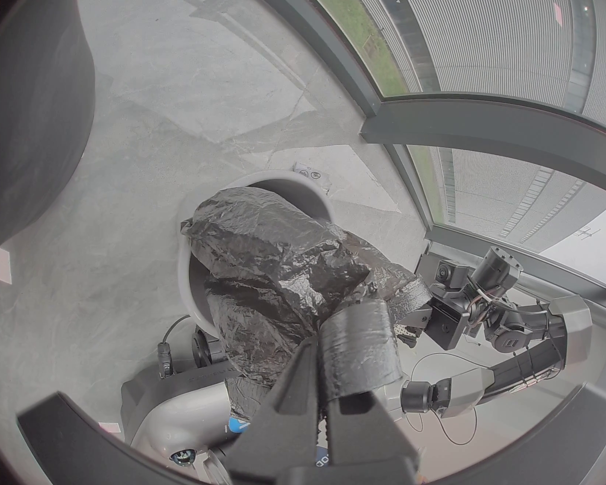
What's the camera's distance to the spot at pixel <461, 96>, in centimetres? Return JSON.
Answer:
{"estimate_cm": 33.7}
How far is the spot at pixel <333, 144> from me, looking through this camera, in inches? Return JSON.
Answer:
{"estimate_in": 20.6}
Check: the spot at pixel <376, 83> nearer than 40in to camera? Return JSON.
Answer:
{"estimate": true}
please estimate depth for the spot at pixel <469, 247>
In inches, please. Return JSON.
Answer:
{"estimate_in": 49.7}
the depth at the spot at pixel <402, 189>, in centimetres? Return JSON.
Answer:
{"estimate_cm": 92.2}
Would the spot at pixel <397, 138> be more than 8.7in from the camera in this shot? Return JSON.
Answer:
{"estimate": true}
